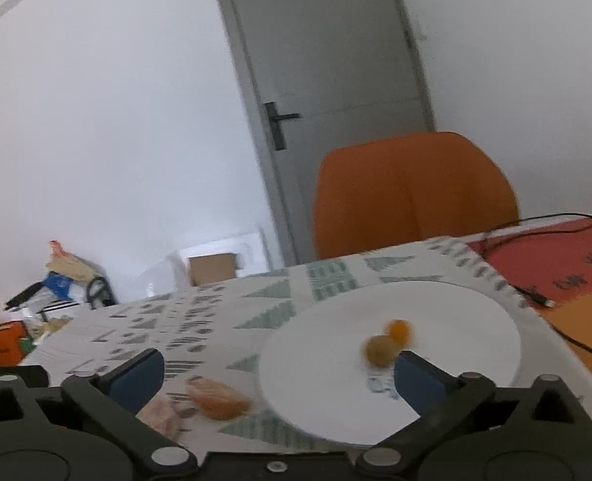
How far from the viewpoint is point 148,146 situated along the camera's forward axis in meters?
1.69

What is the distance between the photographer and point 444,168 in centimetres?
79.0

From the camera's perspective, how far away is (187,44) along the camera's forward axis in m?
1.56

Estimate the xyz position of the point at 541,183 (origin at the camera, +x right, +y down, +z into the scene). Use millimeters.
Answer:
(766, -190, 930)

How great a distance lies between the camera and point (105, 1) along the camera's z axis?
145.6cm

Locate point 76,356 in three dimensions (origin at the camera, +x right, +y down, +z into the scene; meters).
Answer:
(-0.309, 0.159, 0.421)

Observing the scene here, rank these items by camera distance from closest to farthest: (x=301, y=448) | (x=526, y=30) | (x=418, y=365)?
(x=418, y=365) → (x=301, y=448) → (x=526, y=30)

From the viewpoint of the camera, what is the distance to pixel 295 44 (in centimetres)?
157.0

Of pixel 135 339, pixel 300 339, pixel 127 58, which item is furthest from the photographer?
pixel 127 58

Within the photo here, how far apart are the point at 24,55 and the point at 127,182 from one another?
114.8 cm

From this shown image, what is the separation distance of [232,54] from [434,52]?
948mm

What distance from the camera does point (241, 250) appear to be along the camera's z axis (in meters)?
1.81

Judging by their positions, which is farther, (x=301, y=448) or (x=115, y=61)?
(x=115, y=61)

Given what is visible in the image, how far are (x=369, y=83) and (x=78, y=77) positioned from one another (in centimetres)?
154.4

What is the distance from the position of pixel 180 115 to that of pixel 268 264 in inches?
34.59

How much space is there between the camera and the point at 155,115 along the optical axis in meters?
1.65

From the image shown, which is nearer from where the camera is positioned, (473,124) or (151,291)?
(473,124)

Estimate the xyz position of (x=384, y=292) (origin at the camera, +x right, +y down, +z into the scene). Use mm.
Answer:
(88, 50, 349)

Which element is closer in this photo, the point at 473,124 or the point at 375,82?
the point at 473,124

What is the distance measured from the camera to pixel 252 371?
12.69 inches

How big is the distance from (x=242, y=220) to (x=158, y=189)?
0.47 meters

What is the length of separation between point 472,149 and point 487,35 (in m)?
0.56

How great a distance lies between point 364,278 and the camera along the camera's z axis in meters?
0.47
